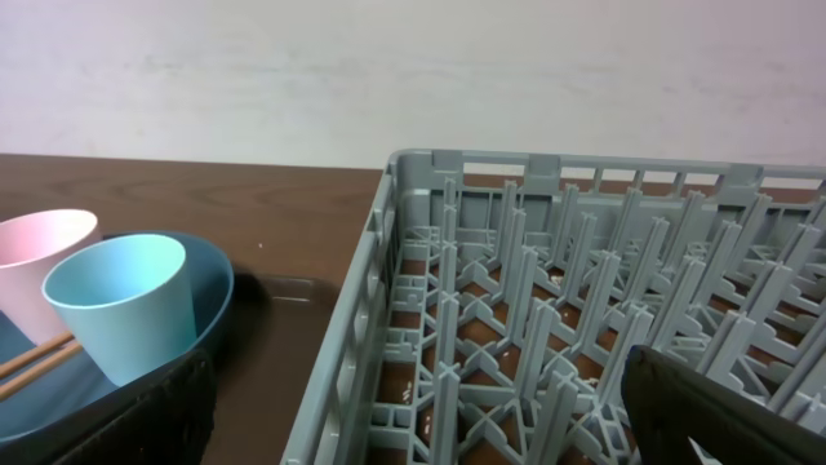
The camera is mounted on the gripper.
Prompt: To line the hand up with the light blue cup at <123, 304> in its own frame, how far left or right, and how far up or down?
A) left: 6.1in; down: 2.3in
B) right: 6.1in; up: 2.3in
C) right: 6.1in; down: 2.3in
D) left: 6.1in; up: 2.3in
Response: A

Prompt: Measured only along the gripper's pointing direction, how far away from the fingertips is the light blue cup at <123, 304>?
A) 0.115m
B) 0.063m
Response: A

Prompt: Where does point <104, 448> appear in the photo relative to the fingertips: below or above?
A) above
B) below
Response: B

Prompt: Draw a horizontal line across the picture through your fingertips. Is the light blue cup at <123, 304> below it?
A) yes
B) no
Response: B

